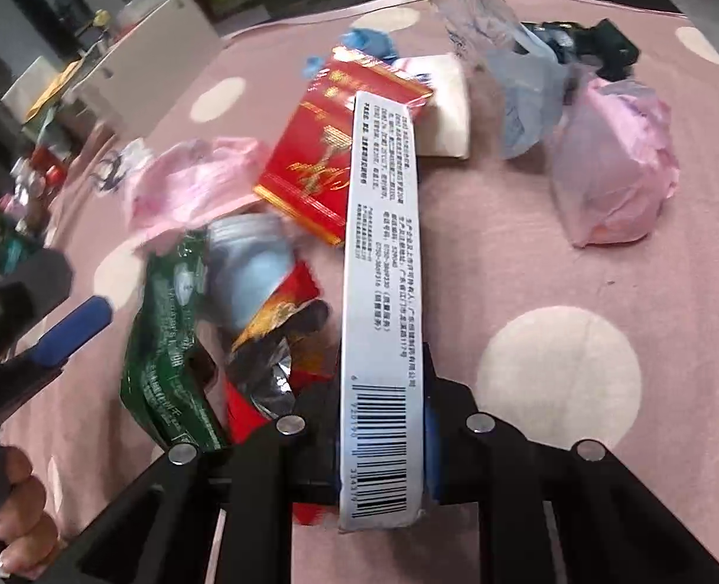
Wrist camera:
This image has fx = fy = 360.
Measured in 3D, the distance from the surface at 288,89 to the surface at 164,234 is 190 millimeters.
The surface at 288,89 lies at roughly 279 millimeters from the camera.
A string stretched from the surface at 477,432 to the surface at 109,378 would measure 255 millimeters.
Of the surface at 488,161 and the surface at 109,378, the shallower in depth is the surface at 488,161.
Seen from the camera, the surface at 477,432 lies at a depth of 74 millimeters.
